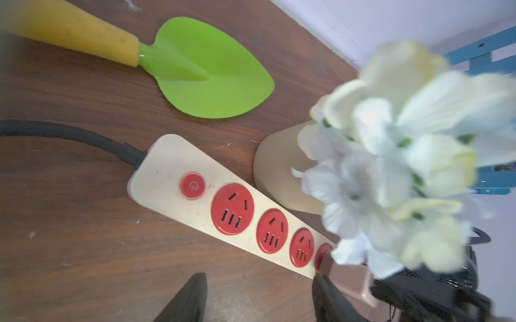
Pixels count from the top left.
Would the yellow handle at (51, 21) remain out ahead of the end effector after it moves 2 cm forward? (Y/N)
Y
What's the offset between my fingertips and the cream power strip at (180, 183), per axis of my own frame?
5.6 cm left, 2.2 cm up, 4.9 cm forward
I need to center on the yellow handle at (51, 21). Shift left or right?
Left
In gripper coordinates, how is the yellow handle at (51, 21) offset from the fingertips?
10.5 cm left, 11.0 cm up, 5.2 cm forward
